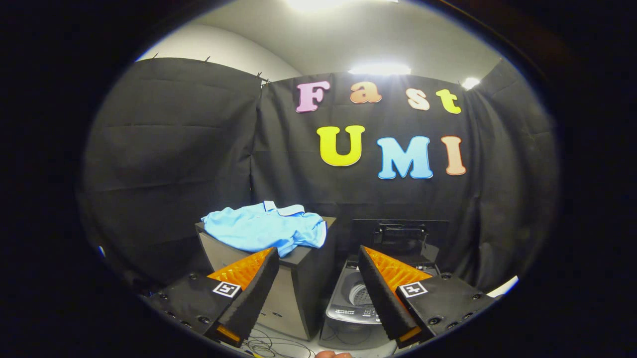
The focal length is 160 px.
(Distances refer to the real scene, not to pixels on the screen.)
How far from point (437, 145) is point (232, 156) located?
1.452 meters

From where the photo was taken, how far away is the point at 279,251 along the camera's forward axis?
0.264m

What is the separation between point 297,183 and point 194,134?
833mm

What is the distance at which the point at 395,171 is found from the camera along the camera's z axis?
3.218ft

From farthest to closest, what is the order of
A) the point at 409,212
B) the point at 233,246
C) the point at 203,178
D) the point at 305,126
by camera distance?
the point at 305,126
the point at 409,212
the point at 203,178
the point at 233,246

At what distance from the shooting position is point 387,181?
0.999 metres

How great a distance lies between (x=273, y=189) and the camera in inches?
45.59

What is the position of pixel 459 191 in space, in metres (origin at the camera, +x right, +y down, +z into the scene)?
(0.975, 0.086, 0.825)

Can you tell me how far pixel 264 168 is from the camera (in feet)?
3.796

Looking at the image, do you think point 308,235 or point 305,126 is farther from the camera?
point 305,126

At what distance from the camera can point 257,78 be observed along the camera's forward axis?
1079 mm

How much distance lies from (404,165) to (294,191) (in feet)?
2.591

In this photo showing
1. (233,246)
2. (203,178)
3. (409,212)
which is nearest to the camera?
(233,246)

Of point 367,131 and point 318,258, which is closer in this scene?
point 318,258

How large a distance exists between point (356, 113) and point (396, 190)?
680mm

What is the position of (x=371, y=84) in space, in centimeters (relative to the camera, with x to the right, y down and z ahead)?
(38.1, -87.4, 99.2)

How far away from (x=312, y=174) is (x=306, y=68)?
228.9cm

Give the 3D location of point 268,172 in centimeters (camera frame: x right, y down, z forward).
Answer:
(-40.5, -7.6, 115.4)

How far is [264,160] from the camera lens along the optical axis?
3.792 feet

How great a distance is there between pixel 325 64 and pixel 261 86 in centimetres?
147.9

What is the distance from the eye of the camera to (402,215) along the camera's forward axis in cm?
96.5

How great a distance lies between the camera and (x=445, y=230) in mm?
414

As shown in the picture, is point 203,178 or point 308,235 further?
point 203,178
